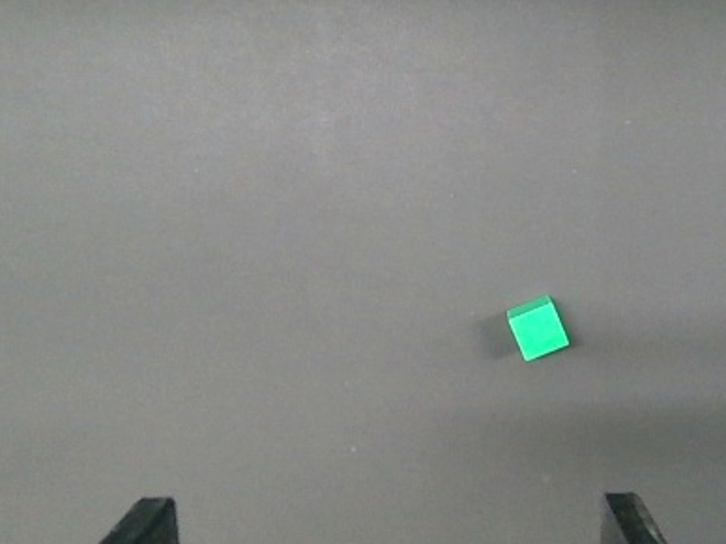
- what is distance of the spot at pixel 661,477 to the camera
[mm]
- ~569 mm
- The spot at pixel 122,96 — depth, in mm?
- ~594 mm
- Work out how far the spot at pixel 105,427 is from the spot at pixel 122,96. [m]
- ~0.275 m
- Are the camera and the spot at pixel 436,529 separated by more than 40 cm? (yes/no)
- yes
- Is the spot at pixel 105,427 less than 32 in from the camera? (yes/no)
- yes
